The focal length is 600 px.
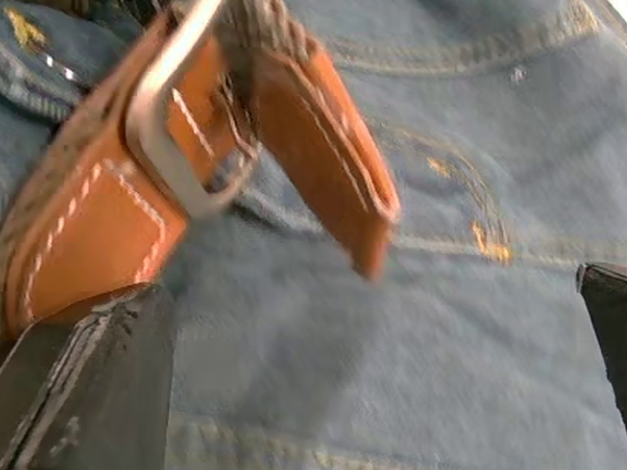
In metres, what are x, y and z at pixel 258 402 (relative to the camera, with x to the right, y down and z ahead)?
(-0.013, 0.040, 0.142)

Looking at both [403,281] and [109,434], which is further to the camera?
[403,281]

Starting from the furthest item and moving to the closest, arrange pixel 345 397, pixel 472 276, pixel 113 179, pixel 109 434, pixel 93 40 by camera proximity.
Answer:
pixel 472 276 > pixel 345 397 > pixel 93 40 > pixel 113 179 > pixel 109 434

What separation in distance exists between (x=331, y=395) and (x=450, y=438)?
42mm

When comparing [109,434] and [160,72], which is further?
[160,72]

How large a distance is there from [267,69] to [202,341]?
67 millimetres

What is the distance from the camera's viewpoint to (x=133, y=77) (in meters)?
0.09

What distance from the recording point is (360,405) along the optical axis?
158 mm

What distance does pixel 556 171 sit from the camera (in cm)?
24.9

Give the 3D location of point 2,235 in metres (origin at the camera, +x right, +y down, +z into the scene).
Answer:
(-0.044, 0.000, 0.086)

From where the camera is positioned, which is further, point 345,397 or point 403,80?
point 403,80

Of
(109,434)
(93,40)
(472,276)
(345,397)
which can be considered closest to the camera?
(109,434)

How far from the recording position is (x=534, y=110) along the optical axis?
25.5 centimetres

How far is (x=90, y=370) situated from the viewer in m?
0.07

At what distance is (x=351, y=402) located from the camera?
0.514 ft

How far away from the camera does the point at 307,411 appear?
14.8 cm

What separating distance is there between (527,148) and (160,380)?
20.6 centimetres

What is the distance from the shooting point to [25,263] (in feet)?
0.26

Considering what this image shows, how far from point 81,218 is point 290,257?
0.271 ft

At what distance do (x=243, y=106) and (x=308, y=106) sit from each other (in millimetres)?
20

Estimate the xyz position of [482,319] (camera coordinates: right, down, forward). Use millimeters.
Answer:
(56, 28, 197)

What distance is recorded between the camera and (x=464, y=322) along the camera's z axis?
192 millimetres

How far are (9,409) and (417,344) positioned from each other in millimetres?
134
